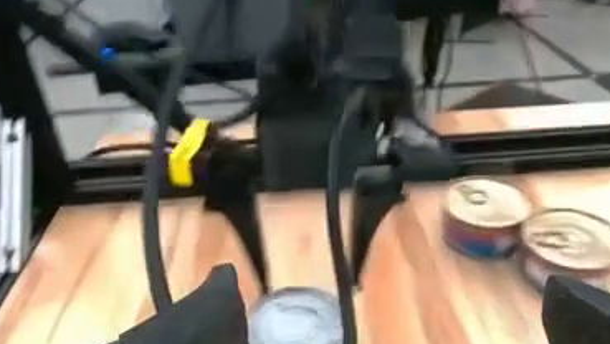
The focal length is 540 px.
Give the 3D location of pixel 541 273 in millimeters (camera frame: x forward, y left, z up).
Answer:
(436, -202, -87)

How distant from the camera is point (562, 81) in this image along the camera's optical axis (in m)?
2.874

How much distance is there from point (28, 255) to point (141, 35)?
16.35 inches

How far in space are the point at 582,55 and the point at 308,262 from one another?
3270mm

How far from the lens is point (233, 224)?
335mm

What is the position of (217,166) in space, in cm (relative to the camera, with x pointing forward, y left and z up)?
(31.4, 5.0, 0.3)

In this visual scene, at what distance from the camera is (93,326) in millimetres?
455

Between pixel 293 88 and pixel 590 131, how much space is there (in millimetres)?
508

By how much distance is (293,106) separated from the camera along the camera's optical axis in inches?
11.81

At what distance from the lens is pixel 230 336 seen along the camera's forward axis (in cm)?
9.1

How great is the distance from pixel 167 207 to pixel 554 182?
43.5 centimetres

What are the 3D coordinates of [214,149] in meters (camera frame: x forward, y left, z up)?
(0.316, 0.052, 0.012)

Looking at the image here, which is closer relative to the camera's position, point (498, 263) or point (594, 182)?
point (498, 263)

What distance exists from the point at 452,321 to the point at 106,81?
0.406 meters

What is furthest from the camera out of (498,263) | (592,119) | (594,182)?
(592,119)

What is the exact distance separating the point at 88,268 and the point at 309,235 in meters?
0.213

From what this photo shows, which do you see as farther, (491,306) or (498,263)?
(498,263)

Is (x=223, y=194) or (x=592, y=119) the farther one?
(x=592, y=119)

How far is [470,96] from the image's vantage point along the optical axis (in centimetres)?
278.3

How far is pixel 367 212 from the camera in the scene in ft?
1.091

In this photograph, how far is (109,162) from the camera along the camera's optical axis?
65.5cm

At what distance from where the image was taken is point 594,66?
9.916 feet

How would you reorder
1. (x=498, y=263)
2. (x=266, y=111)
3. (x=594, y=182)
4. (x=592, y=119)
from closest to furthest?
(x=266, y=111) → (x=498, y=263) → (x=594, y=182) → (x=592, y=119)
